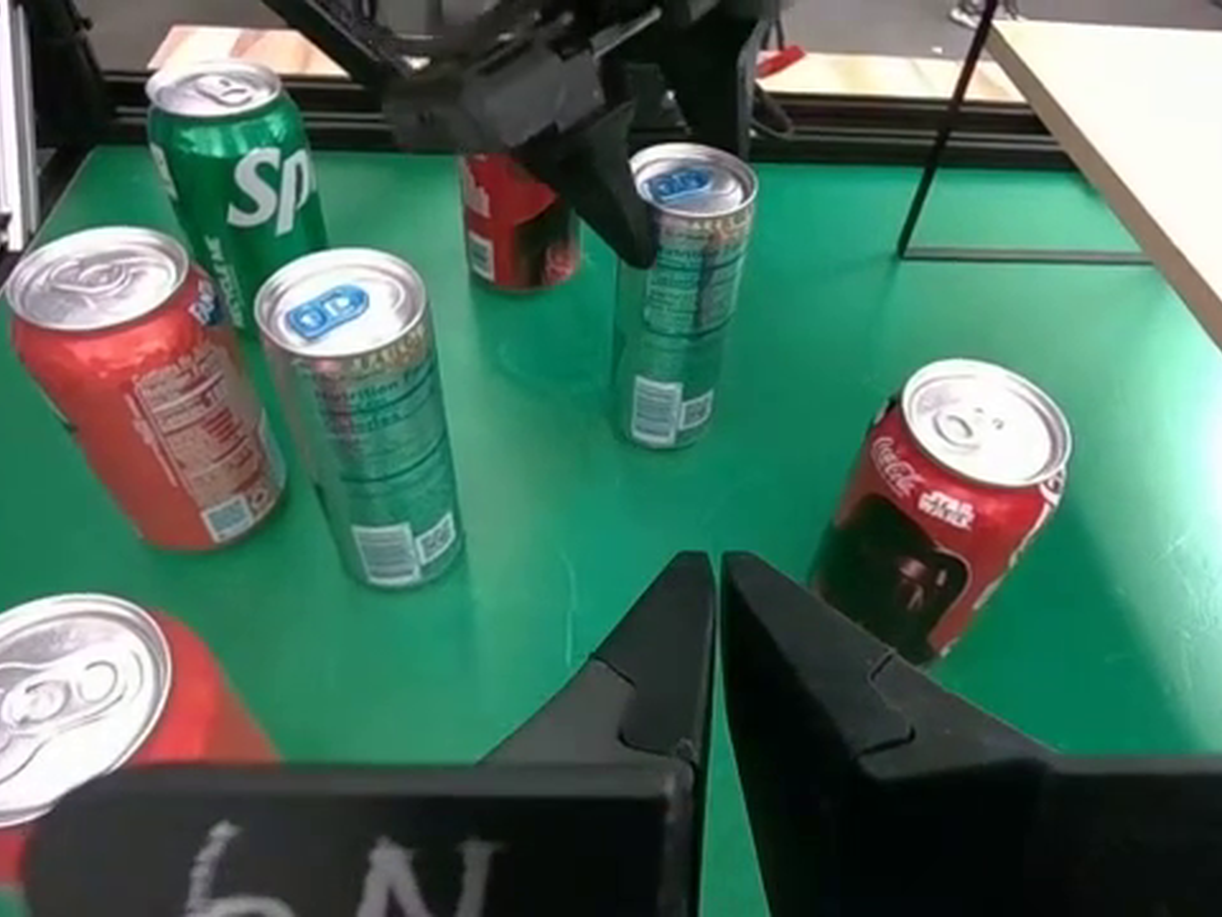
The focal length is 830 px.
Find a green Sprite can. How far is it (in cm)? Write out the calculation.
Pixel: (230, 149)
Edges: (177, 213), (310, 160)
Size in pixels = sqrt((310 - 177)**2 + (213 - 160)**2) = 143 px
Actual size ~ 6.4 cm
Depth = focal length * actual size / size in pixels = 830 * 6.4 / 143 = 37.1 cm
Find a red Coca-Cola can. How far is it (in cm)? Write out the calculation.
Pixel: (953, 492)
Edges: (865, 446), (1016, 554)
Size in pixels = sqrt((1016 - 865)**2 + (554 - 446)**2) = 186 px
Actual size ~ 5.8 cm
Depth = focal length * actual size / size in pixels = 830 * 5.8 / 186 = 25.9 cm
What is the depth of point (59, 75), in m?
0.504
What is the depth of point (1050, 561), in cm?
38.0
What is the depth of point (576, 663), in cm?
32.8
